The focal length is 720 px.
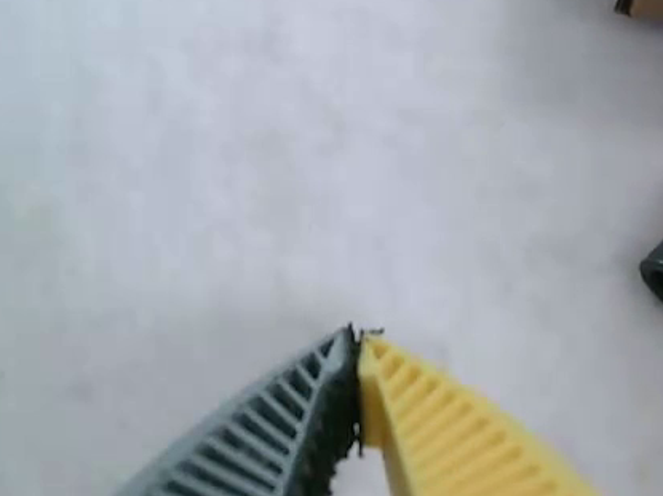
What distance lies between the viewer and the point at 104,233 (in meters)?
0.182

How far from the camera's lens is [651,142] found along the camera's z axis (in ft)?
0.548

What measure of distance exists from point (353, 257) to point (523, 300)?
1.59 inches

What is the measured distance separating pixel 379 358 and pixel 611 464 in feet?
0.196

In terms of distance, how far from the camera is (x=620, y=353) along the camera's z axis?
0.153m

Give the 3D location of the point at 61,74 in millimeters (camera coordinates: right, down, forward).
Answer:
(-72, -47, 199)

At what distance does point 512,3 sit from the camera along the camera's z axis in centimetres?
18.5

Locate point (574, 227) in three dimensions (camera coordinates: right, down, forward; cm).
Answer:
(5.6, -0.5, 16.4)

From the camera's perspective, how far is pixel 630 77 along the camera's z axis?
0.567ft

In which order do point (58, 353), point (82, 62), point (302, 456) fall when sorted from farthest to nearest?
point (82, 62) → point (58, 353) → point (302, 456)

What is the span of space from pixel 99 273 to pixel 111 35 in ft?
0.222

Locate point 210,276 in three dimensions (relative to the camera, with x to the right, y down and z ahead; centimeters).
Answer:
(-2.8, 0.7, 17.4)

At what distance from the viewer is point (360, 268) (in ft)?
0.554

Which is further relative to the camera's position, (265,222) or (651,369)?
(265,222)

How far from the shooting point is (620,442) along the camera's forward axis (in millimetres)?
148

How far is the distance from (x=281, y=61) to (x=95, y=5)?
57 millimetres

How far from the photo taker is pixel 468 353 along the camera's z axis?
15.9 centimetres

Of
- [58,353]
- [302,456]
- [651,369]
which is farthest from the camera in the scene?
[58,353]

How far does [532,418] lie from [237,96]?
0.353 feet

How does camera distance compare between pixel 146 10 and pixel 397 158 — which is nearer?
pixel 397 158

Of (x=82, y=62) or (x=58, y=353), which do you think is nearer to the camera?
(x=58, y=353)

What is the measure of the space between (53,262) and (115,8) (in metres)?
0.073

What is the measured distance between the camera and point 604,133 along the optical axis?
17.0 centimetres
